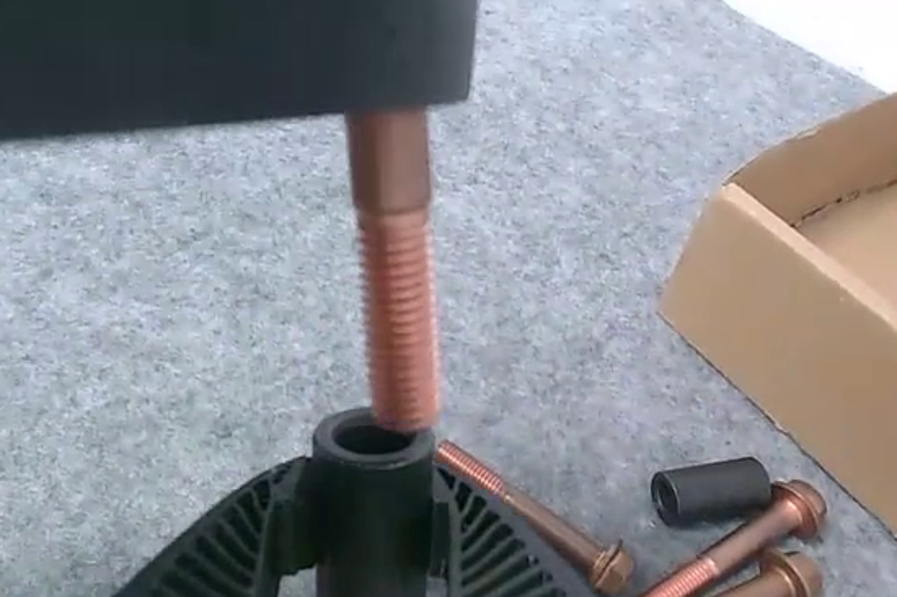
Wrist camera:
Measured from the camera, the closer of the spare sleeve @ (711, 490) and the black sleeve @ (372, 586) is the black sleeve.
In the real scene, the loose bolts @ (723, 596) and the black sleeve @ (372, 586) are separated by 0.15 metres, point to point.
The longest measurement of the spare sleeve @ (711, 490) is around 0.04 metres.
The z-distance from the camera to the loose bolts is 0.23 metres.
A grasp on the spare sleeve @ (711, 490) requires a jaw opening of about 0.02 metres.
